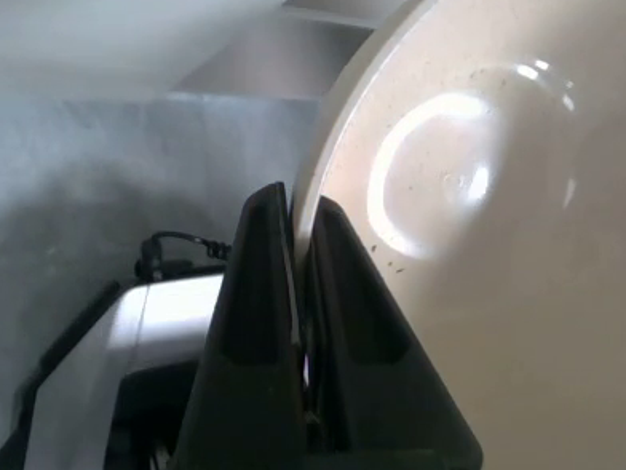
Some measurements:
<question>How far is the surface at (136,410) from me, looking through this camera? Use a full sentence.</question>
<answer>The camera sees the surface at (136,410) at a depth of 571 millimetres.</answer>
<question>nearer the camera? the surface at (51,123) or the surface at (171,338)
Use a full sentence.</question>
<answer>The surface at (51,123) and the surface at (171,338) differ in depth, and the closer of them is the surface at (171,338).</answer>
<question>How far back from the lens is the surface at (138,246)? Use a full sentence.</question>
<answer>The camera is separated from the surface at (138,246) by 769 millimetres.</answer>
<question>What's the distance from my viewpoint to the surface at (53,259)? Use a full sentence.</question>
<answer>The depth at the surface at (53,259) is 696 millimetres.</answer>
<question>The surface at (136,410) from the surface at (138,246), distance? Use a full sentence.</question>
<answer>In the real scene, the surface at (136,410) and the surface at (138,246) are separated by 277 millimetres, point to point.</answer>
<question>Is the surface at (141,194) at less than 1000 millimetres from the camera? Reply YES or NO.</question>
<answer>YES.</answer>
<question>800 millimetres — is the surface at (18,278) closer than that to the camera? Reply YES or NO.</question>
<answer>YES.</answer>
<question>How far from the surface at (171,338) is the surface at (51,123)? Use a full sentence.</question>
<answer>As the crow flies, the surface at (51,123) to the surface at (171,338) is 350 millimetres.</answer>
